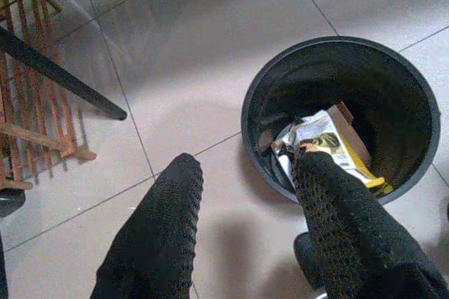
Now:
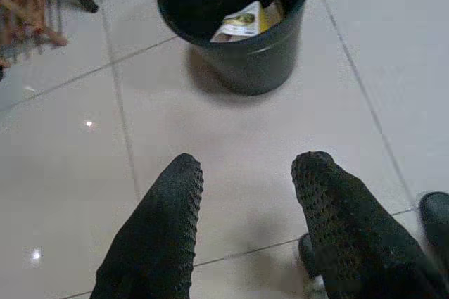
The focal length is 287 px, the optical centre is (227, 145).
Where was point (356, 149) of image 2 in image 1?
out of view
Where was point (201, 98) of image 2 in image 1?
[268, 215]
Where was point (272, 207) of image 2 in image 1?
out of view
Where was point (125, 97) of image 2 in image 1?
hidden
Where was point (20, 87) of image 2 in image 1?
[45, 211]
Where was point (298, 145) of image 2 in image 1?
hidden
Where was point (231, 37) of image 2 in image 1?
hidden
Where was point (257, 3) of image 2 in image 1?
[334, 118]
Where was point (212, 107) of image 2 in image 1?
[283, 224]
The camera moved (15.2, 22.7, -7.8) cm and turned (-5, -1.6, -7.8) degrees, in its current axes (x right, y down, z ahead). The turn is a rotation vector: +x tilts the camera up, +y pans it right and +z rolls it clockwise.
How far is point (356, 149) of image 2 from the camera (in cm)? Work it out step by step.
Same point in image 1: out of view, so can't triangulate
Depth by eye ≈ 60.6 cm
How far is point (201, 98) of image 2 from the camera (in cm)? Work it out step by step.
Same point in image 1: (268, 215)
Lens distortion: small
With the camera's turn undone = (268, 215) rotated by (5, 1.6, 7.8) degrees = (267, 195)
Parallax in y = 195 − 98 = 97 px
Pixels from centre = 195 − 145 = 50 px
Depth = (focal length × move down − pixels from centre × move ahead) / parallax = (287 × 22.7 − 50 × (-7.8)) / 97 = (6514.9 − (-390)) / 97 = 6904.9 / 97 = 71.2 cm
